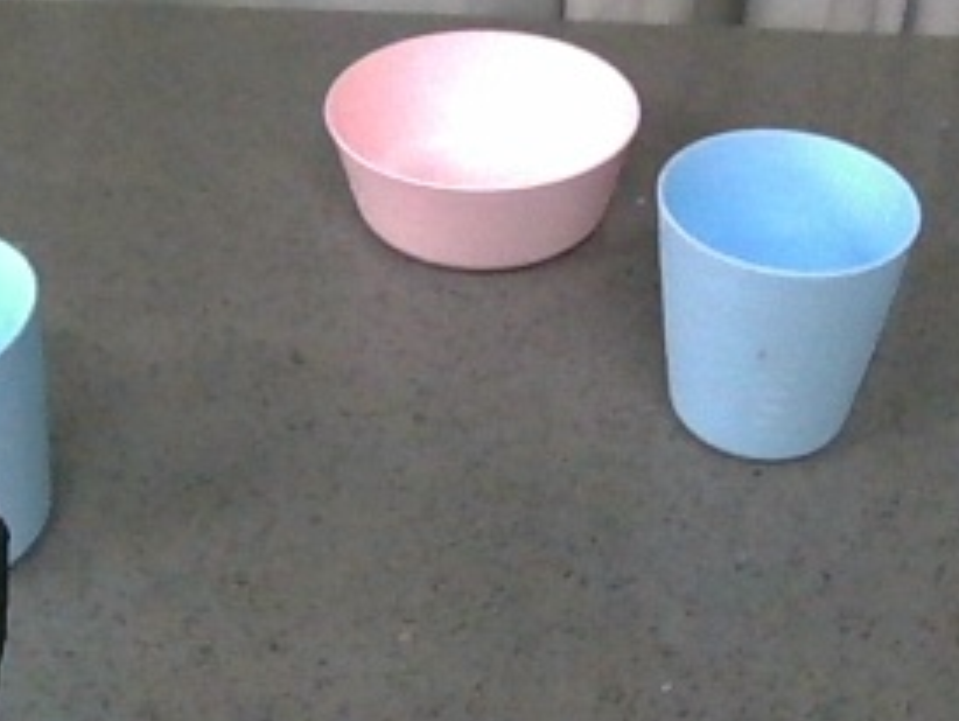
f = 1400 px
Input: Which way does the cup travel if it's shoved inward, toward the photo's middle, left or right?
Output: Left
Input: Does a rightward nudge carry the cup away from the centre or toward the centre of the image?
Output: Away from the centre
